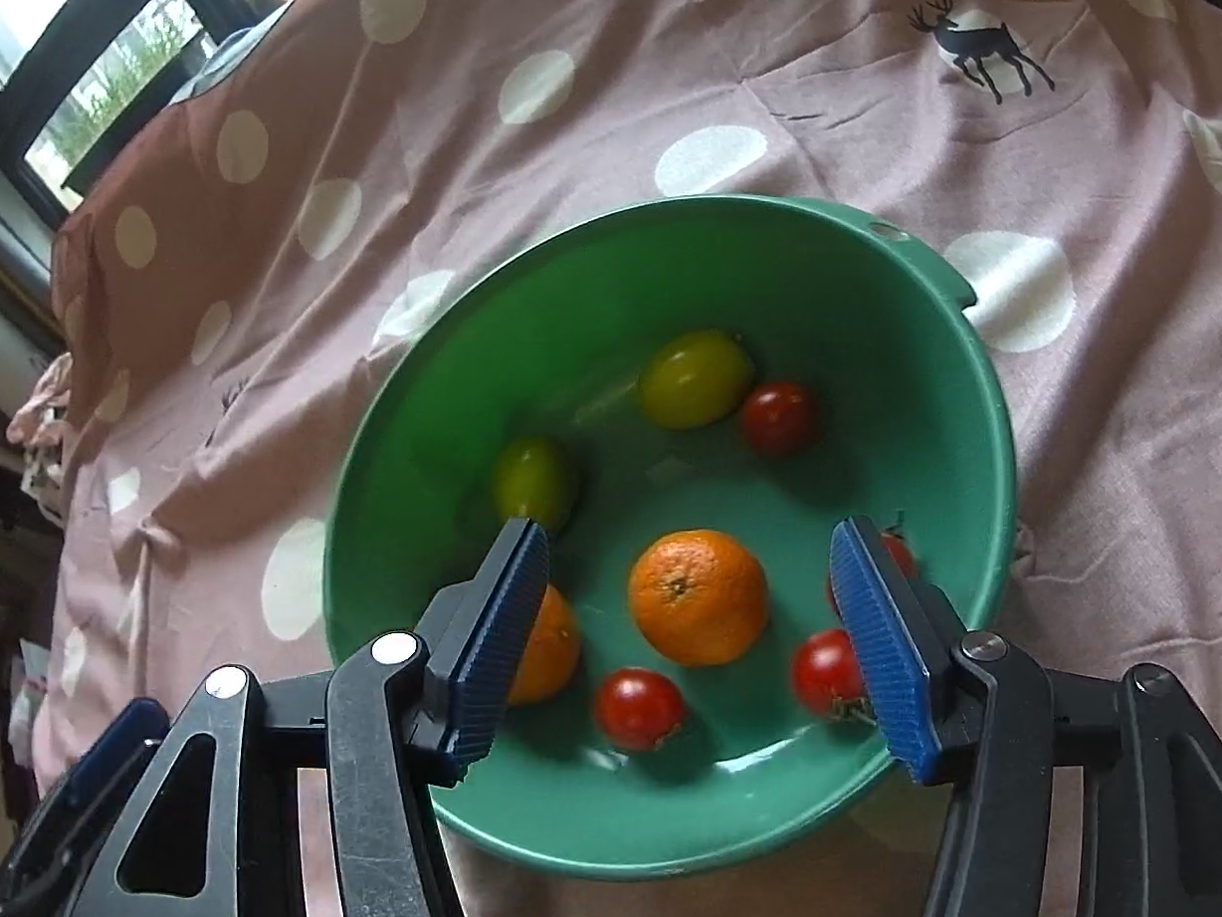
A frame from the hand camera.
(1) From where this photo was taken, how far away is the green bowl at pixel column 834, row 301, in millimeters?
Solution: About 198 millimeters.
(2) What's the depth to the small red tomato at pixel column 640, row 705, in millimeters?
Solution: That's 168 millimeters.
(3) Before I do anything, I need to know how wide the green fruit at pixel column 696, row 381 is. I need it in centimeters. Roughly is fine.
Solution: My estimate is 5 centimeters.
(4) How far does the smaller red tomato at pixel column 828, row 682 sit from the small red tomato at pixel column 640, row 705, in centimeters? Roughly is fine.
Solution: That's roughly 6 centimeters.
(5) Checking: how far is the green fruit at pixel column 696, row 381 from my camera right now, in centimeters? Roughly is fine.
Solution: Approximately 22 centimeters.
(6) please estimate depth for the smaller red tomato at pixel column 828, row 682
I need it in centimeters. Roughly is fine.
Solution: I'd say 15 centimeters.
